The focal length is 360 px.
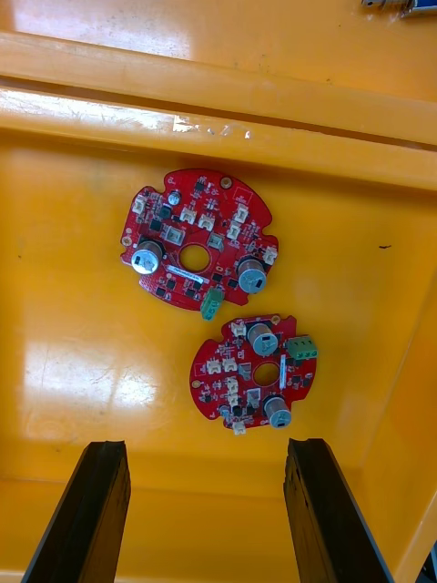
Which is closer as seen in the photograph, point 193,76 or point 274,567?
point 193,76

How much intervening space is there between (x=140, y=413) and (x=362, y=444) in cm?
18.1

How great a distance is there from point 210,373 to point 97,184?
5.45 inches

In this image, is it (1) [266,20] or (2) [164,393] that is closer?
(1) [266,20]

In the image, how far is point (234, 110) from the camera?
6.01 inches

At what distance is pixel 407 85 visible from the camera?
196mm

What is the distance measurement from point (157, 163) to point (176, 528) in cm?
26.7

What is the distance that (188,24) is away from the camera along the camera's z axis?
0.602 feet

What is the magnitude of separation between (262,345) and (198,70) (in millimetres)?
154

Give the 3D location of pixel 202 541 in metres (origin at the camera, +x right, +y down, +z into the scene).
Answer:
(-0.006, 0.196, 0.268)

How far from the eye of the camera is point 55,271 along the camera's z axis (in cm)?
22.8

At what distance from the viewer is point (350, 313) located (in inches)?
9.66

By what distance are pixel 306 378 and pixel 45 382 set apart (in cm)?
18.9

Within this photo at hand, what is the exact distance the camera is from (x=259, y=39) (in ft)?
0.613

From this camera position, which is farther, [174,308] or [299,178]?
[174,308]

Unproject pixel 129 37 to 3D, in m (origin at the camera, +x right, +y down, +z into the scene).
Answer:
(-0.042, -0.128, 0.185)

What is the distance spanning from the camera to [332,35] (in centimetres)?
18.7

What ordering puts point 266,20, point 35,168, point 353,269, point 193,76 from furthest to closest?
point 353,269, point 35,168, point 266,20, point 193,76

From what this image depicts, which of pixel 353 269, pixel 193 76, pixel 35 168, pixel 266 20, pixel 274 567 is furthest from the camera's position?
pixel 274 567

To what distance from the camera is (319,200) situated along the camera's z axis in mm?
217

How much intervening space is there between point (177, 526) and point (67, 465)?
0.327 feet

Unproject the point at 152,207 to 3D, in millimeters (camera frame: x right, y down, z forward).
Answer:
(-34, -44, 210)

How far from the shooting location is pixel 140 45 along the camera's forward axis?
186 mm
